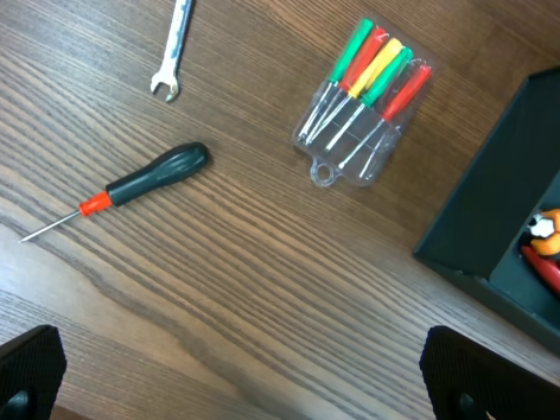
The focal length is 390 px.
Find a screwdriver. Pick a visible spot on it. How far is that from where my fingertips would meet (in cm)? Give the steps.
Where the fingertips would meet: pixel (242, 344), depth ≈ 9.5 cm
Screwdriver: pixel (180, 163), depth ≈ 26.8 cm
Ahead = object depth - fingertip depth = 26.8 - 9.5 = 17.3 cm
Right of the fingertips ≈ -4.4 cm
Down from the fingertips ≈ -6.5 cm
Distance = √(ahead² + right² + down²) = √(17.3² + (-4.4)² + (-6.5)²) = 19.0 cm
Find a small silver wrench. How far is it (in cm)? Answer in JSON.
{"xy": [165, 77], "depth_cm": 27.6}
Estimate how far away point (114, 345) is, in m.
0.292
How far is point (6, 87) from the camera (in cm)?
26.6
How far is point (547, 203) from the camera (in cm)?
33.0
